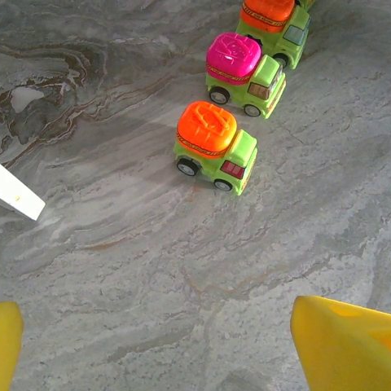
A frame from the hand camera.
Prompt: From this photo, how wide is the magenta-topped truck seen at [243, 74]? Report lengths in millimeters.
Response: about 35 millimetres

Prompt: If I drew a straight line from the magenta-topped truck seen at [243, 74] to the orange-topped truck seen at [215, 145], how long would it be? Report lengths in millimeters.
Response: about 52 millimetres

